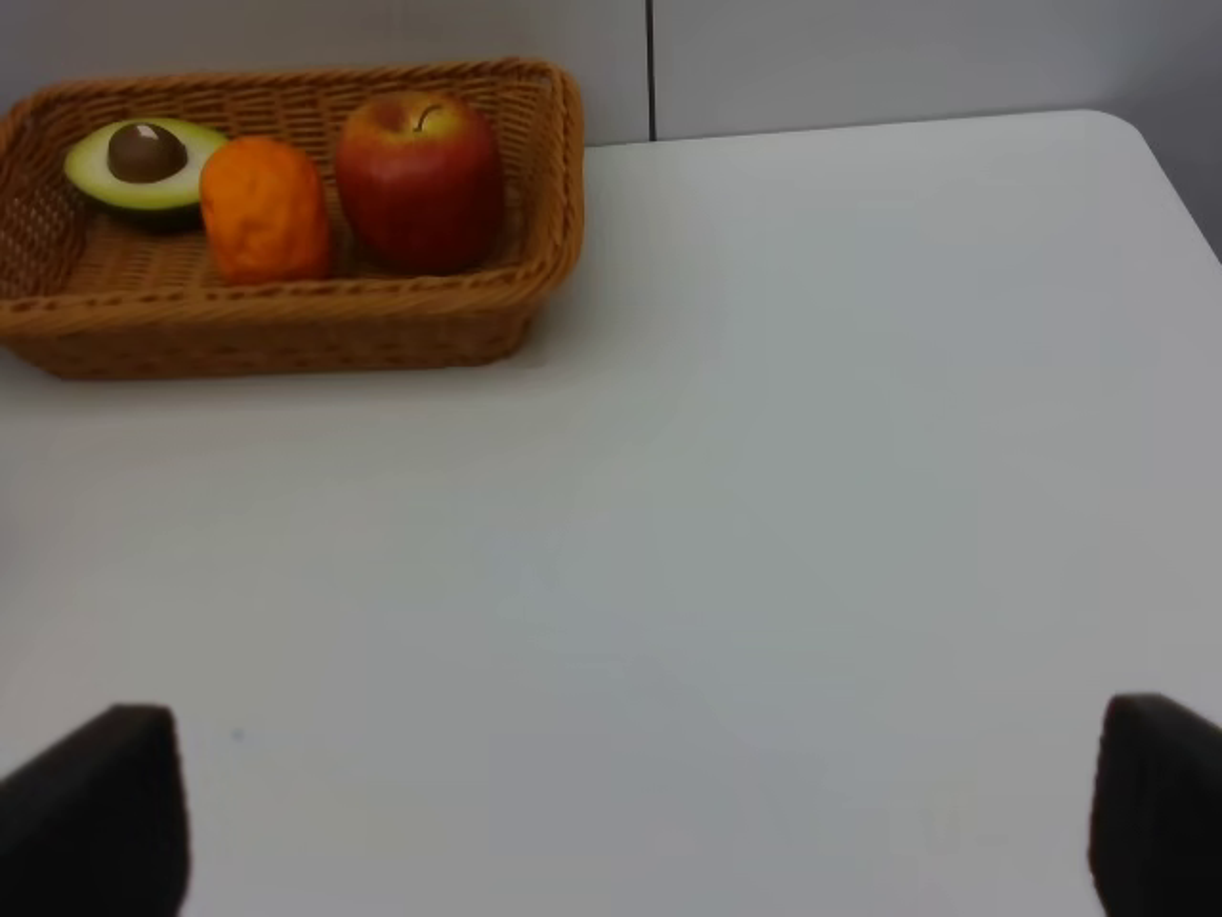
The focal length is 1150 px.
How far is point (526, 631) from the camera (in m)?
0.445
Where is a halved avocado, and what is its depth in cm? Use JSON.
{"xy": [138, 167], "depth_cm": 58.3}
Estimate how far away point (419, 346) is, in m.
0.533
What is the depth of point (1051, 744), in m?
0.401
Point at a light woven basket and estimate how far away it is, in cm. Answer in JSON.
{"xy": [104, 300], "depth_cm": 49.7}
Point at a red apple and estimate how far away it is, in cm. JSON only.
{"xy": [417, 157], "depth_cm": 53.1}
